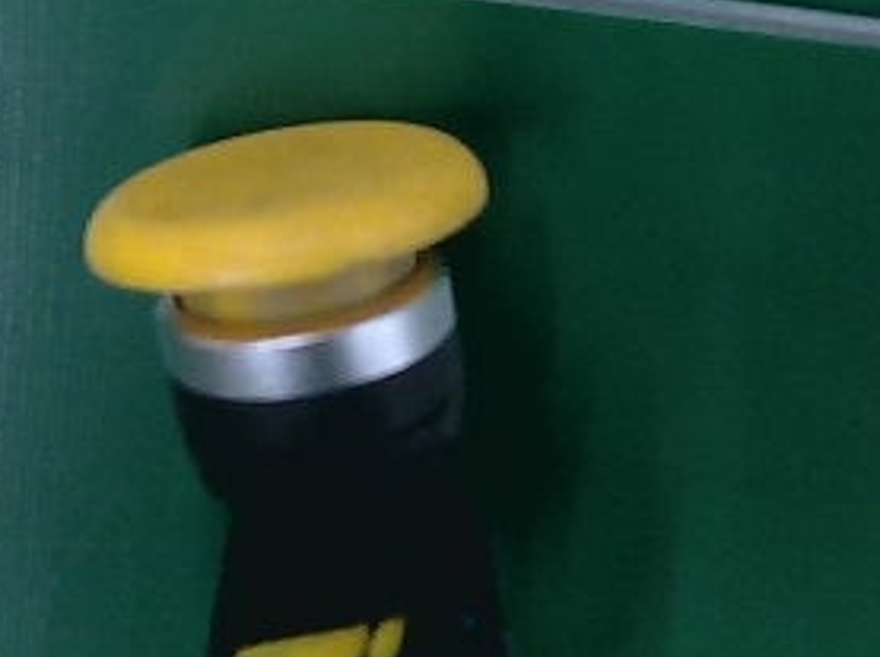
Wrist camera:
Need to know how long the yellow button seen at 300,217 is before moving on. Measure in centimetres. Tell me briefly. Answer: 4.1 centimeters, roughly.
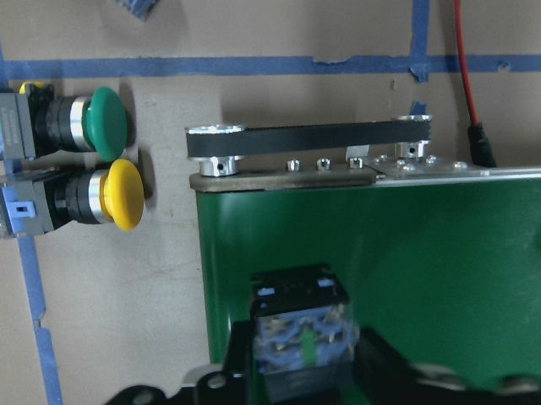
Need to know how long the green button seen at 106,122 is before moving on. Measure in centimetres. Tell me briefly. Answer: 3.7 centimeters, roughly.
